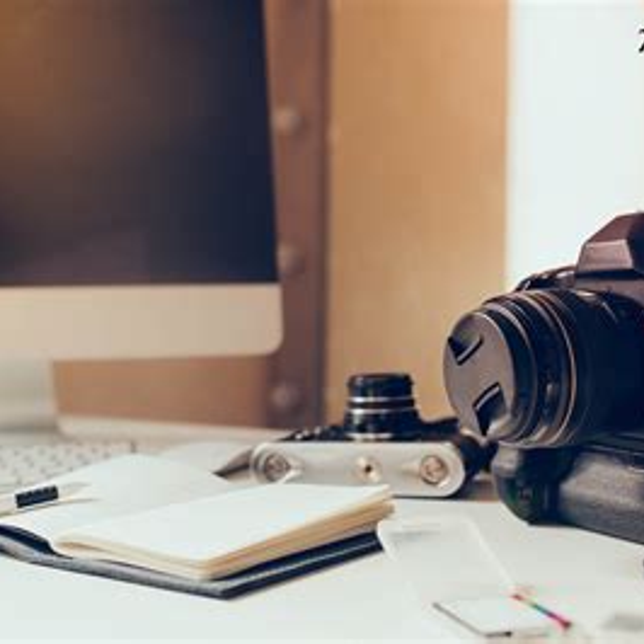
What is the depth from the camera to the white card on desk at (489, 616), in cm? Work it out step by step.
Edges: (435, 605), (558, 627)
Physical size across the view ≈ 4.8 cm
Size in pixels = √((558 - 435)² + (627 - 605)²) = 125 px
Focal length ≈ 1200 px
Depth = focal length × physical size / size in pixels = 1200 × 4.8 / 125 = 46.1 cm
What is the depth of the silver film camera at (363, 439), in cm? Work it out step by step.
Edges: (259, 445), (483, 469)
Physical size across the view ≈ 14.1 cm
Size in pixels = √((483 - 259)² + (469 - 445)²) = 225 px
Depth = focal length × physical size / size in pixels = 1200 × 14.1 / 225 = 75.2 cm
